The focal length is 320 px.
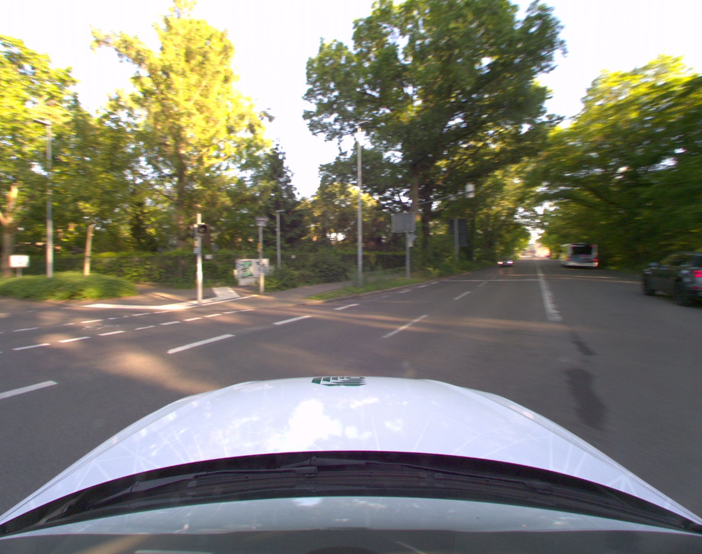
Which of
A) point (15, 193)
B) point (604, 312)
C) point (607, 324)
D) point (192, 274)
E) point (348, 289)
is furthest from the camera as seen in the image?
point (15, 193)

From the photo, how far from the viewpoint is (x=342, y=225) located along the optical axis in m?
44.0

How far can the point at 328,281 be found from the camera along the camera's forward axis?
767 inches

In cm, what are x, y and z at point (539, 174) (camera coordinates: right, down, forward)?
(1912, -1040, 3355)

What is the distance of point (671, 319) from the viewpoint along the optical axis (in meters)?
8.03

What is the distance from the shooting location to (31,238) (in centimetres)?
3171

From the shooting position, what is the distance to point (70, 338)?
6867mm

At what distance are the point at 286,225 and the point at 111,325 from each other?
57.5 feet

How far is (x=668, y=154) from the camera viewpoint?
2186 cm

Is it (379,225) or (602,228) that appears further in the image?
(379,225)

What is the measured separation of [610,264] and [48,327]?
1826 inches

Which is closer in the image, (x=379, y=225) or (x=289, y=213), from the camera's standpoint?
(x=289, y=213)

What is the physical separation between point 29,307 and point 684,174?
3169 centimetres

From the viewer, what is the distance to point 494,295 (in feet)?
45.5

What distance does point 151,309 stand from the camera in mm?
11391

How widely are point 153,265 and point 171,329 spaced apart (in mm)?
13405

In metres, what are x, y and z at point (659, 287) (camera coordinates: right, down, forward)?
(10.63, 0.31, 11.90)

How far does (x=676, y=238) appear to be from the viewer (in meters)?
20.6

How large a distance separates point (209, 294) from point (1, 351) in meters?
9.24

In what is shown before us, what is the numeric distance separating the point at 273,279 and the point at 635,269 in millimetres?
30614

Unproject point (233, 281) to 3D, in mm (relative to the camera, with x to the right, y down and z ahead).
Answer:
(-6728, 227, 18107)

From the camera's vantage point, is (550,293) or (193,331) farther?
(550,293)

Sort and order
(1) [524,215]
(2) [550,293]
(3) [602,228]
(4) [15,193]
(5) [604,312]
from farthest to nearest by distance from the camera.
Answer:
(1) [524,215] → (3) [602,228] → (4) [15,193] → (2) [550,293] → (5) [604,312]
